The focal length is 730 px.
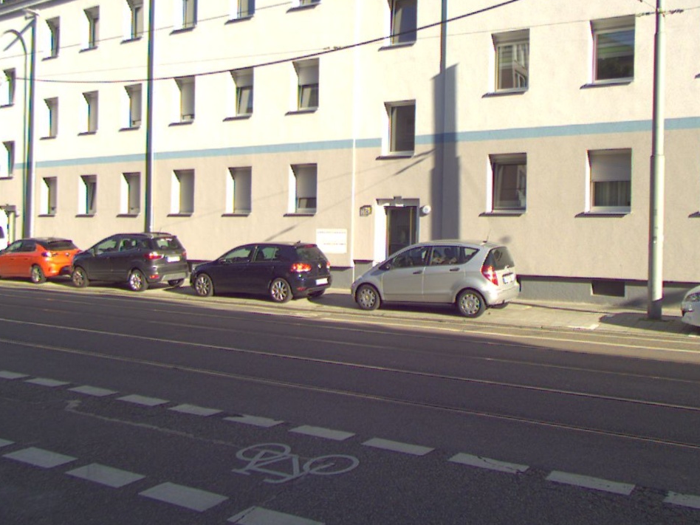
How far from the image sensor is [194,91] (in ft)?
81.5

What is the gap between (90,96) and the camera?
28119mm

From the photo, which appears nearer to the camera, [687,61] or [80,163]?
[687,61]

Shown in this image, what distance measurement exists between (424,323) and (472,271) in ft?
8.90

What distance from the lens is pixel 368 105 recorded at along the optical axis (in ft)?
69.4

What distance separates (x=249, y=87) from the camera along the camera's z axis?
2438 centimetres

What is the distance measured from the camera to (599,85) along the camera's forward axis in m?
17.7

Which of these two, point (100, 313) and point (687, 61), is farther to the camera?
point (687, 61)

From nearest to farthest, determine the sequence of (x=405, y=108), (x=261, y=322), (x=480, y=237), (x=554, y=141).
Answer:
(x=261, y=322)
(x=480, y=237)
(x=554, y=141)
(x=405, y=108)

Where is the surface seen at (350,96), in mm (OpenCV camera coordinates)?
(-6, -4699, 21361)

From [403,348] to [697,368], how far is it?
3.66 m

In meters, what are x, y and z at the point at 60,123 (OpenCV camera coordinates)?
(-11.54, -5.30, 28.62)

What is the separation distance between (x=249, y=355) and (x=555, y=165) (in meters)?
11.5

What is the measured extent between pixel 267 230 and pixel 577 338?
13.0 meters

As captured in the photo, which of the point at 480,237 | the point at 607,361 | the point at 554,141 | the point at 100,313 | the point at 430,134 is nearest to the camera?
the point at 607,361

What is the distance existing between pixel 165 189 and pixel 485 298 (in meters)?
13.9

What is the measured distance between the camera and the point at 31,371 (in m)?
8.08

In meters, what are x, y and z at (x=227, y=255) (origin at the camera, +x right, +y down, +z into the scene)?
(-3.30, -0.18, 19.54)

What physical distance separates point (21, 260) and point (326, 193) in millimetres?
10637

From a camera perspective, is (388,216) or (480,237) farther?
(388,216)

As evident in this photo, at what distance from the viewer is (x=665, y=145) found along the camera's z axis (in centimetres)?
1697

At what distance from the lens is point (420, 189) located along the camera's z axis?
2034cm

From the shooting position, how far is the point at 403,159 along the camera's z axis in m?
20.6
